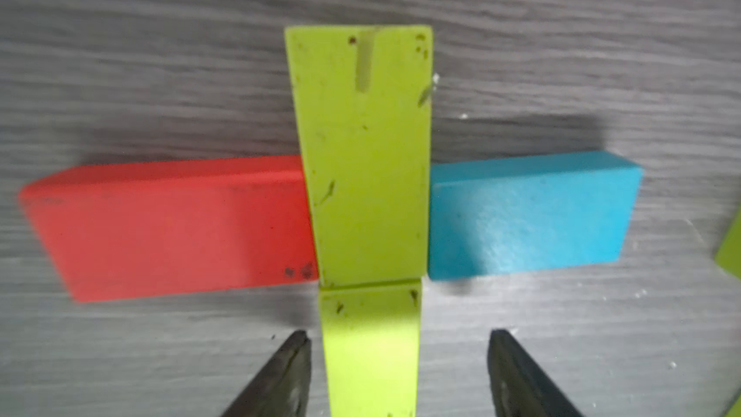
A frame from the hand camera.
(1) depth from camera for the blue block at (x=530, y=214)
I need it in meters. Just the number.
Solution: 0.080
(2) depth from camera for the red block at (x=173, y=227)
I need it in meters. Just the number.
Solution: 0.070
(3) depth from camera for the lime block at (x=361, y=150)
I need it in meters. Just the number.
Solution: 0.068
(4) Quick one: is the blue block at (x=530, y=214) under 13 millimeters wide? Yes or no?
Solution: no
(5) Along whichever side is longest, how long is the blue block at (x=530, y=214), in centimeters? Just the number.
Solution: 5.8
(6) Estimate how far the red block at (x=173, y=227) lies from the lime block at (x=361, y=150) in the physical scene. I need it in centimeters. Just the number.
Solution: 4.8
